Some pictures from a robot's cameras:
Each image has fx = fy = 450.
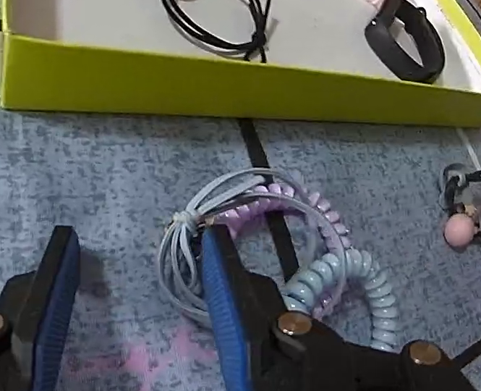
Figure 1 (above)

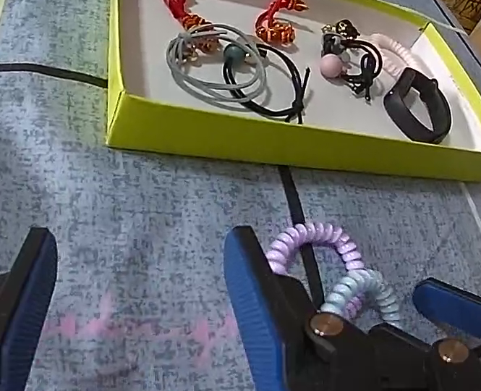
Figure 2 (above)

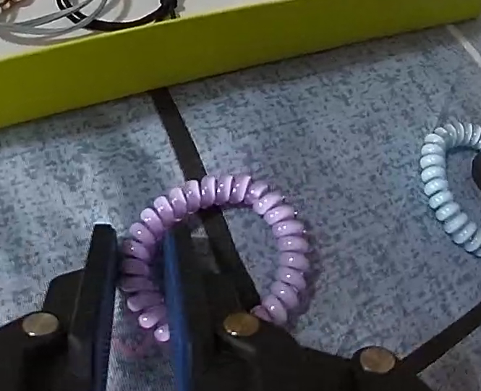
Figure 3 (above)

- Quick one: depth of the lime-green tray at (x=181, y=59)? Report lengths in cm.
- Looking through the camera, the lime-green tray at (x=181, y=59) is about 14.0 cm away.
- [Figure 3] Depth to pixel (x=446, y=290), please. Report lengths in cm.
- The distance from the camera to pixel (x=446, y=290) is 13.4 cm.
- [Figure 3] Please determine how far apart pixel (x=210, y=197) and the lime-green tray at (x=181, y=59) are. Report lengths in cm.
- The Euclidean distance from pixel (x=210, y=197) to the lime-green tray at (x=181, y=59) measures 4.7 cm.
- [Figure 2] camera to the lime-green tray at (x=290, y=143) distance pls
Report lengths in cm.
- The scene depth at the lime-green tray at (x=290, y=143) is 20.9 cm.
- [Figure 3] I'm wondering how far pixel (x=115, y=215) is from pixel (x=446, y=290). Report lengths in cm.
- The segment joining pixel (x=446, y=290) and pixel (x=115, y=215) has a length of 10.9 cm.
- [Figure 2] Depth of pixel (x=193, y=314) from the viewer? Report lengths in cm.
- From where the picture was taken, pixel (x=193, y=314) is about 16.9 cm away.
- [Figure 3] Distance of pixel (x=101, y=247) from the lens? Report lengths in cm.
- Judging by eye, pixel (x=101, y=247) is 10.8 cm from the camera.
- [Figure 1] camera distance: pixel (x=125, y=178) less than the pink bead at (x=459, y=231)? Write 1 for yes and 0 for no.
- 1
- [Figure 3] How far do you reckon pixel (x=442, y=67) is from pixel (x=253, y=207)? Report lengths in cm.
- The vector from pixel (x=442, y=67) to pixel (x=253, y=207) has a length of 11.7 cm.
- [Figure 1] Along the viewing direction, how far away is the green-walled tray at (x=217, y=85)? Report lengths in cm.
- The distance from the camera to the green-walled tray at (x=217, y=85) is 14.3 cm.
